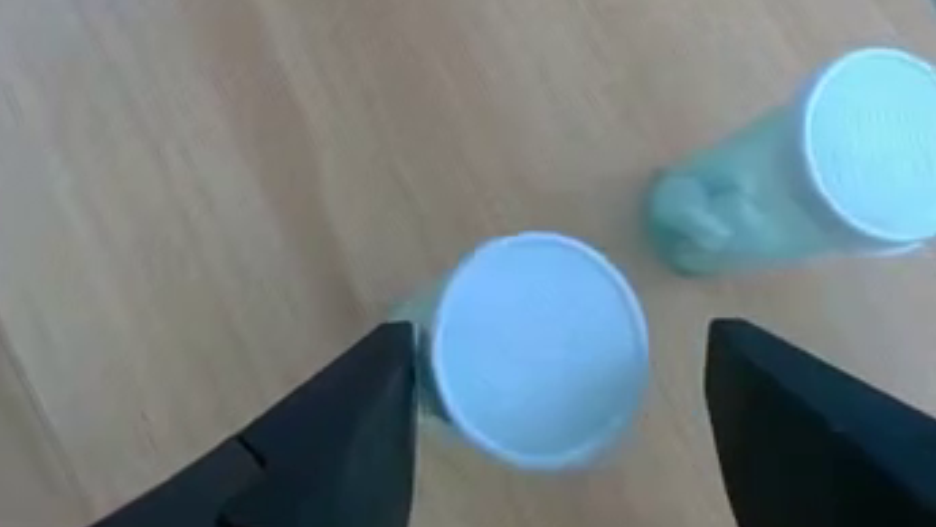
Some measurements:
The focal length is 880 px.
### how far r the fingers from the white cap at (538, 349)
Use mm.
11mm.

